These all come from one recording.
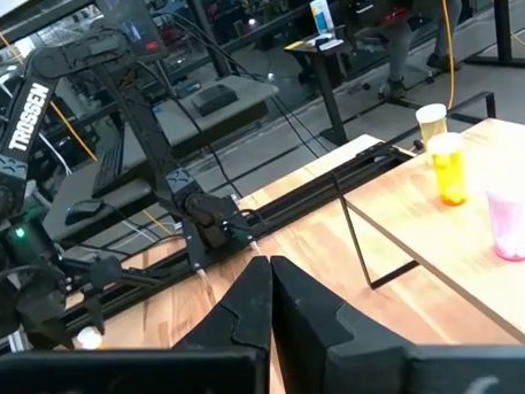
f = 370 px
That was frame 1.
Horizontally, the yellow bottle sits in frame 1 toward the right.
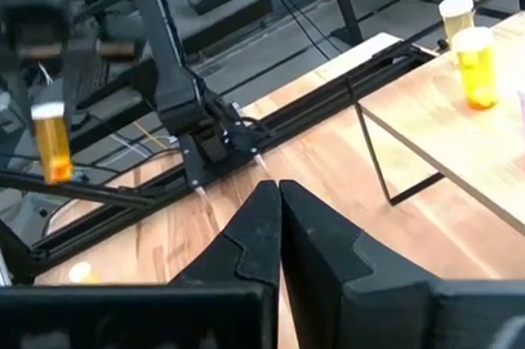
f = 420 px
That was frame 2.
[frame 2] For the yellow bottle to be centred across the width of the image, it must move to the left.
